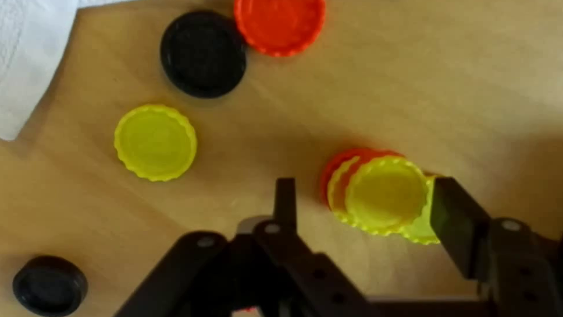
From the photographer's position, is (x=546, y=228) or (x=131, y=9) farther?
(x=546, y=228)

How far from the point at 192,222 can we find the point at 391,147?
9.3 cm

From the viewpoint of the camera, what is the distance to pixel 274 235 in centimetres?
12.1

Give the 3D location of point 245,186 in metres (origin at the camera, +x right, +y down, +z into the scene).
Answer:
(-0.015, 0.012, 0.183)

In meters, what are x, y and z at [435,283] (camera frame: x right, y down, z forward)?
(0.074, 0.059, 0.203)

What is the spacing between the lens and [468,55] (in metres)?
0.157

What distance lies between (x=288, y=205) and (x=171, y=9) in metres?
0.082

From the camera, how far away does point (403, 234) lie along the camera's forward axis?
0.185 m

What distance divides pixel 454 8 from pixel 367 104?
46mm

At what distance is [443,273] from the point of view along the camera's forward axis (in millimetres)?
200

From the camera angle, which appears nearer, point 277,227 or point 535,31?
point 277,227

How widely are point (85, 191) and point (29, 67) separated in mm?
57

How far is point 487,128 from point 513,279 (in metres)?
0.091

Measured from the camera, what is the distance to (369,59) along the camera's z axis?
159 mm

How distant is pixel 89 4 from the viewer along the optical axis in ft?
0.492

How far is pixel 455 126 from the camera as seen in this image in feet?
0.555

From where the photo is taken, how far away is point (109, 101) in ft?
0.553

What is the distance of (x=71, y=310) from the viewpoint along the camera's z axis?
205mm

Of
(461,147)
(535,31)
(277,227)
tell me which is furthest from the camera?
(461,147)

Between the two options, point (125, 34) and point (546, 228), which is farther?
point (546, 228)

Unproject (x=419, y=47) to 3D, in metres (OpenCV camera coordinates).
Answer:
(0.051, -0.041, 0.157)

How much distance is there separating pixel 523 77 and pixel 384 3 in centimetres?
6.1

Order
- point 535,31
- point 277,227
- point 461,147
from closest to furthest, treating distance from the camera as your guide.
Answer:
point 277,227 → point 535,31 → point 461,147
